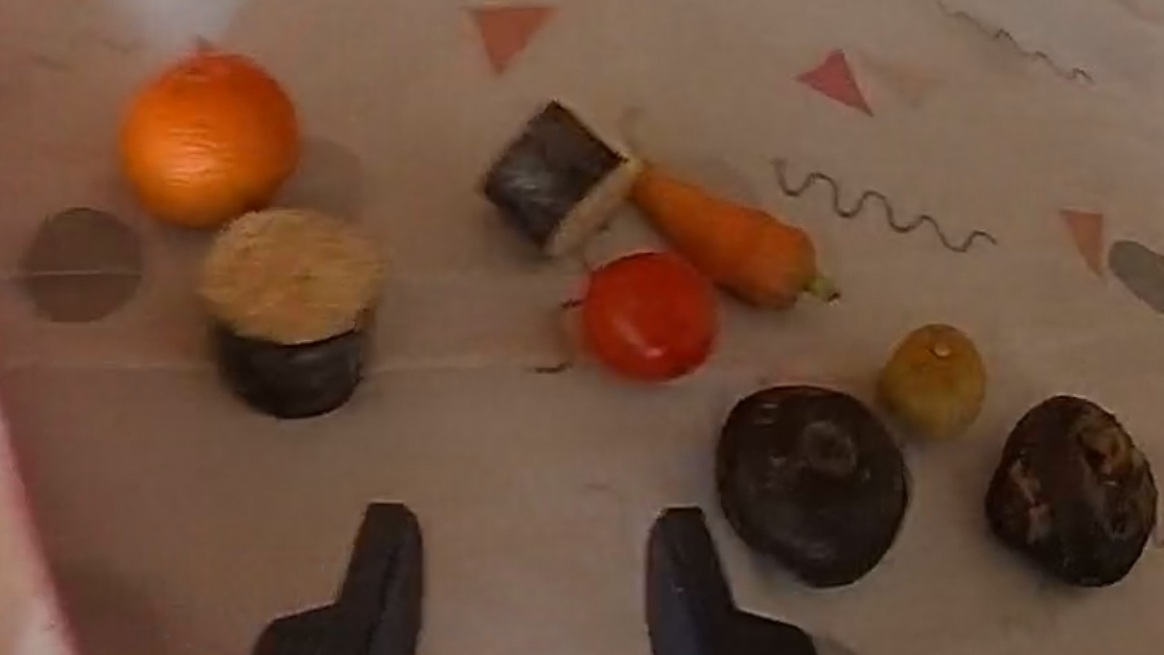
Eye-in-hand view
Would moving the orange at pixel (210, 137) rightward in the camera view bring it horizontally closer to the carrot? yes
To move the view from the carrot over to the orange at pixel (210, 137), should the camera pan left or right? left
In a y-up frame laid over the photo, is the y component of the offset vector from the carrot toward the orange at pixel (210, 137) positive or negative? positive
